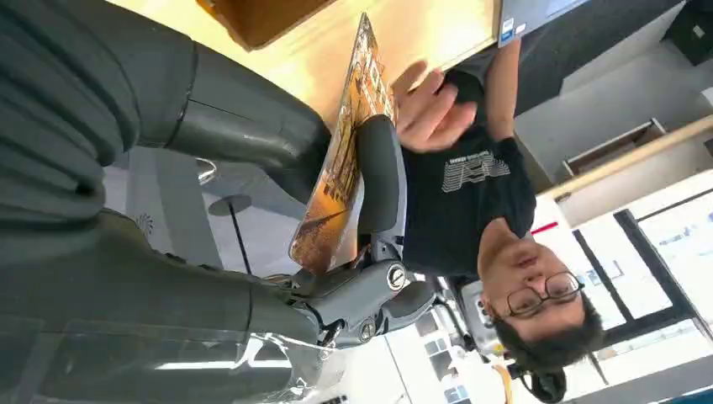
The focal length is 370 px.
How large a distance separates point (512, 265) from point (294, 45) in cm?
59.6

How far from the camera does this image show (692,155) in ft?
7.996

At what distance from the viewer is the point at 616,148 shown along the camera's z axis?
2.447 metres

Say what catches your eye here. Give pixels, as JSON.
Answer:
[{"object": "card", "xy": [345, 160]}]

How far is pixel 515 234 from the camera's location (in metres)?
0.839

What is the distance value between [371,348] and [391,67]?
576.8 cm

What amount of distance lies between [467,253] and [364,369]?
5.288 m

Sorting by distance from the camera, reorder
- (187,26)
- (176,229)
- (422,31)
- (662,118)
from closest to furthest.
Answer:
(187,26) < (422,31) < (176,229) < (662,118)

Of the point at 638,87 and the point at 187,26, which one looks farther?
the point at 638,87

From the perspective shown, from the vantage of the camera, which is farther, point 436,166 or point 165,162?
point 165,162

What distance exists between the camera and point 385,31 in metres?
0.482

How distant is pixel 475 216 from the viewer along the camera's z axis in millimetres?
849

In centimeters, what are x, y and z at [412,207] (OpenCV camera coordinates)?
(12.6, 0.6, 83.7)

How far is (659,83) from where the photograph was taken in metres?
2.813

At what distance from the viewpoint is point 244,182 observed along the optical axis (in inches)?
88.54

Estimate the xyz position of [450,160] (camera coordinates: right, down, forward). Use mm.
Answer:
(221, -106, 867)

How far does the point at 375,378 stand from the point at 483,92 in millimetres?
5405

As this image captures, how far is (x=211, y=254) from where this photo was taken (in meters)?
1.275
